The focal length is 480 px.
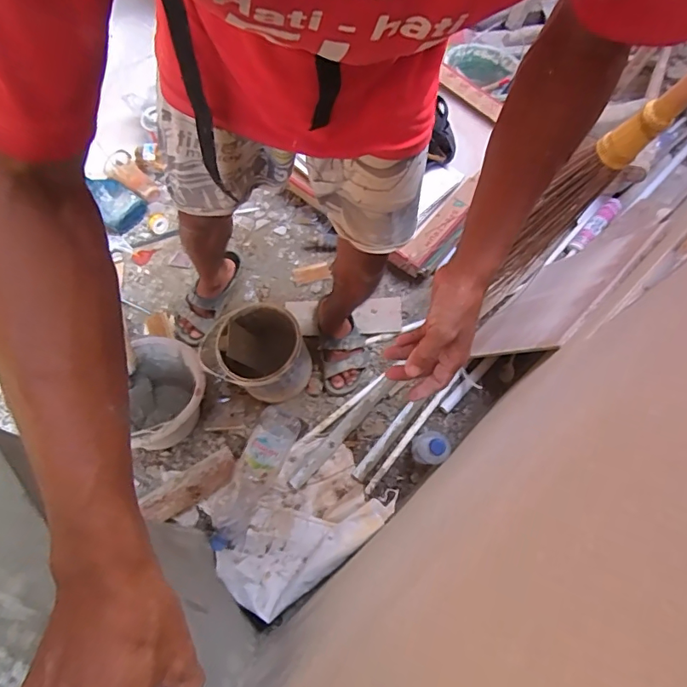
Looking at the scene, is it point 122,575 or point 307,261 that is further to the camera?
point 307,261

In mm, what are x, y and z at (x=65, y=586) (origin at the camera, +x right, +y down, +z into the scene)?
(-155, 135, 271)

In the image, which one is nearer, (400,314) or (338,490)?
(338,490)

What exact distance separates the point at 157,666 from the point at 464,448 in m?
0.715

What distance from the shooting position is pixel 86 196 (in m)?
0.299

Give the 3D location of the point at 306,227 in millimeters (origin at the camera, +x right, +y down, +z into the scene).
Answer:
(-102, -322, 1312)

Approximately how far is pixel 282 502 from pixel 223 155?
2.330 feet

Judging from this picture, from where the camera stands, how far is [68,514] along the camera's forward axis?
0.270 meters

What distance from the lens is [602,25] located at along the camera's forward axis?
0.337 m

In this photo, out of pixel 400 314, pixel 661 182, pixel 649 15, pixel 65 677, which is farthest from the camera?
pixel 661 182

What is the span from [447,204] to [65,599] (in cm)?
111.1

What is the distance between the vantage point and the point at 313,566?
0.889 m

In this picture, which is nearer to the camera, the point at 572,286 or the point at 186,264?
the point at 572,286

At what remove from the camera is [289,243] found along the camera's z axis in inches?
51.18

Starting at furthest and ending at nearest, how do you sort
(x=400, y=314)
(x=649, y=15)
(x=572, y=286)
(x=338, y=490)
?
(x=400, y=314) → (x=338, y=490) → (x=572, y=286) → (x=649, y=15)

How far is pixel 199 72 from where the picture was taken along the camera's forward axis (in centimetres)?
49.9

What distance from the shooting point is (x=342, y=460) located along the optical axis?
1075 millimetres

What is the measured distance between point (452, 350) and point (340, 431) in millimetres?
622

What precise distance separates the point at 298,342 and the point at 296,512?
35.9 cm

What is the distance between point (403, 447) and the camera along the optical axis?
3.528 ft

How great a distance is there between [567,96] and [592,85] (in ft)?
0.066

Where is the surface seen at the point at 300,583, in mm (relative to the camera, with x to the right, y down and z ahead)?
(-80, 443, 902)

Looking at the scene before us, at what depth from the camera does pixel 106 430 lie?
28.3 centimetres
